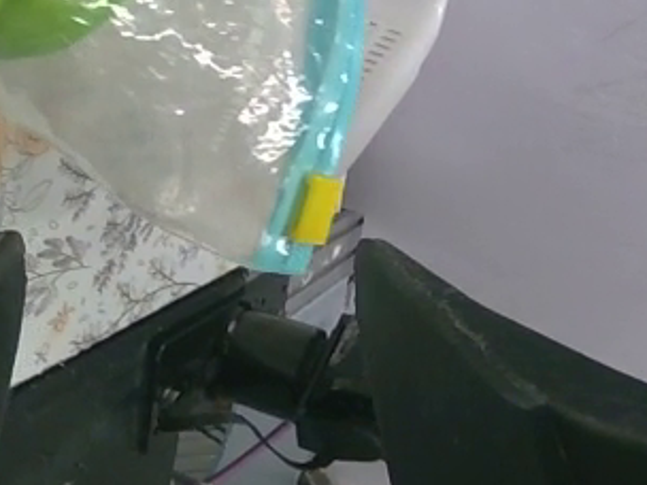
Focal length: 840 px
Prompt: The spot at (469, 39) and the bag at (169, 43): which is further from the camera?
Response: the spot at (469, 39)

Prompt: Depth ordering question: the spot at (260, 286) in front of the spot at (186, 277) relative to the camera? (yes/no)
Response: no

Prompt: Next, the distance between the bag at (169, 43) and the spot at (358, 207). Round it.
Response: 68cm

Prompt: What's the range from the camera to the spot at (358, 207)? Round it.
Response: 81cm

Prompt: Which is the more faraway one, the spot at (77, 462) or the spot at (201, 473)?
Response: the spot at (201, 473)

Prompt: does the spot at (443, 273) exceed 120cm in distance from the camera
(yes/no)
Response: no

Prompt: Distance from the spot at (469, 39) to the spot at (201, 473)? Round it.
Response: 43cm

